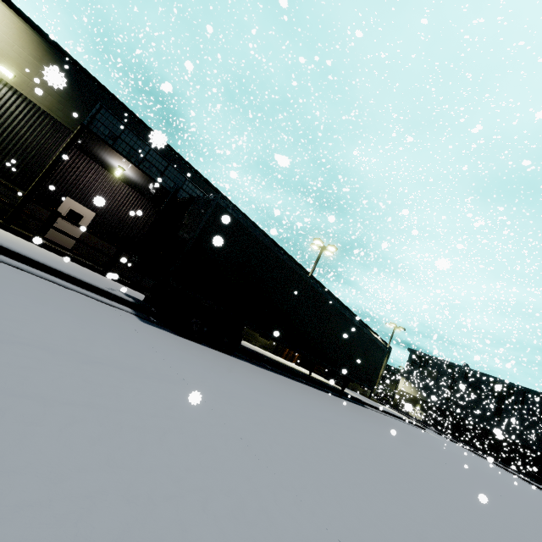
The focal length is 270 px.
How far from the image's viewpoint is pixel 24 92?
11.4 metres

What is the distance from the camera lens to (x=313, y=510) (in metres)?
2.00

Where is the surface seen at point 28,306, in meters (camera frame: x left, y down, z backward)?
(2.99, 0.44, -3.34)

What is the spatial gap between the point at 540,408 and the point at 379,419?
214 ft

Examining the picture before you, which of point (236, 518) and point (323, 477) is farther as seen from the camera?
point (323, 477)

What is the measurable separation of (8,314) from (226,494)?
9.13 feet

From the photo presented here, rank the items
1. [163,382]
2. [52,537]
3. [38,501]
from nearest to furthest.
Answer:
[52,537]
[38,501]
[163,382]

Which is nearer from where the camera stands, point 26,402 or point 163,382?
point 26,402

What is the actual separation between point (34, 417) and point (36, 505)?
0.61 metres

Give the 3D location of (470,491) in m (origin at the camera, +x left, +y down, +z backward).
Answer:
(-4.47, 4.94, -6.07)

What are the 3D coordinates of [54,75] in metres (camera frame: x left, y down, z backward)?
(1.84, -1.66, -2.31)

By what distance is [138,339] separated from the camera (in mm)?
4559

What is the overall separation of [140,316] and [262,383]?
361 centimetres

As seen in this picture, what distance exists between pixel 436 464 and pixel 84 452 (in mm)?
9572

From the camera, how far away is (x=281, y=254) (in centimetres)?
949

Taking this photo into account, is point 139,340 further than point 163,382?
Yes

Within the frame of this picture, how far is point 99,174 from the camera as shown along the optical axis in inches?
597

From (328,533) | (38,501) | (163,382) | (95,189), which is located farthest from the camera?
(95,189)

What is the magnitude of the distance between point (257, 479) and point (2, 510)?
5.01ft

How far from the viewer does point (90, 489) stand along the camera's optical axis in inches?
48.7

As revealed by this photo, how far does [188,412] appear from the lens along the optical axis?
2605 millimetres

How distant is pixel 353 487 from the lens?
2818mm

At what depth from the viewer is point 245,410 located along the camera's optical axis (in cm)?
360
